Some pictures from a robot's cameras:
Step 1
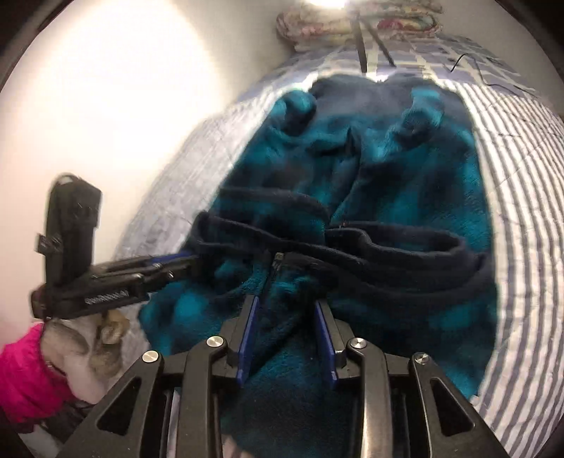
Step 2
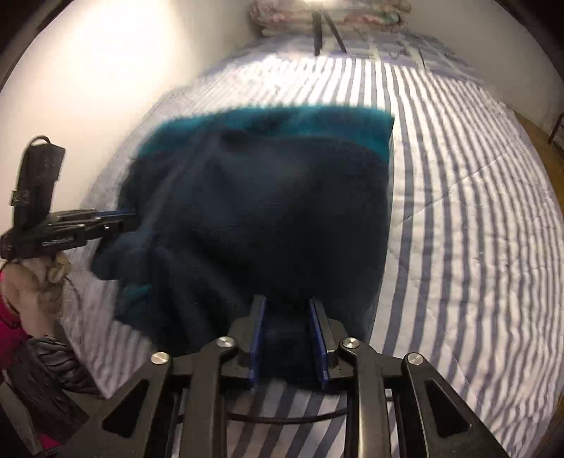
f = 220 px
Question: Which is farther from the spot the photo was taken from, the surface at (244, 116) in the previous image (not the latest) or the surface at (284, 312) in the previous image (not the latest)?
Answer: surface at (244, 116) in the previous image (not the latest)

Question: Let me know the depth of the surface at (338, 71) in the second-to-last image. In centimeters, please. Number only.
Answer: 42.4

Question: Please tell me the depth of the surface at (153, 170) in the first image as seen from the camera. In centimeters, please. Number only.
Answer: 49.4

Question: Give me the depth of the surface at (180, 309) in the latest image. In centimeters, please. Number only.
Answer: 12.3

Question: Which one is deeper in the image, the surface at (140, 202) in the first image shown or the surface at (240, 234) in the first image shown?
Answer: surface at (140, 202) in the first image shown

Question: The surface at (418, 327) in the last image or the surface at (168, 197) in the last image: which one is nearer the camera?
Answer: surface at (418, 327) in the last image

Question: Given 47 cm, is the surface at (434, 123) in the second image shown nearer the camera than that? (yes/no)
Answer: yes

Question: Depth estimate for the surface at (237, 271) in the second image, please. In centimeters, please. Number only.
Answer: 12.2

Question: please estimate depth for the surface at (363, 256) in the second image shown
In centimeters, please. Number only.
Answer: 11.3

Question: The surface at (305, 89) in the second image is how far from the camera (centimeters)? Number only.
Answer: 29.1

